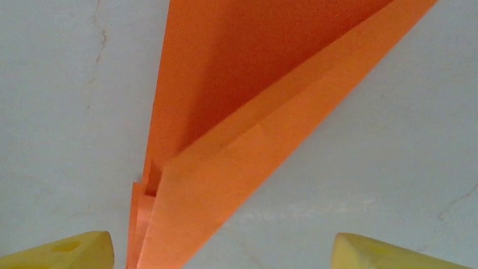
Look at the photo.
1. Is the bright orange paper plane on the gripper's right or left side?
Right
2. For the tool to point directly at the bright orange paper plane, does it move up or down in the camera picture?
Up
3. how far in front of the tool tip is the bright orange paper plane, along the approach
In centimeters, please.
About 5.3 cm
